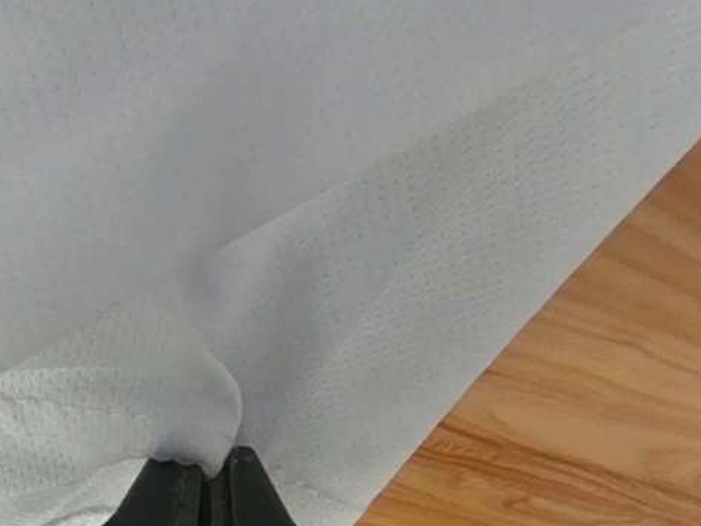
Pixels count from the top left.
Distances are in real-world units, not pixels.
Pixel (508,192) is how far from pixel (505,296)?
0.018 m
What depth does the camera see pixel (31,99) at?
0.100 m
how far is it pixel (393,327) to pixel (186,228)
0.037 m
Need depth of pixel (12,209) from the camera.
0.105 m
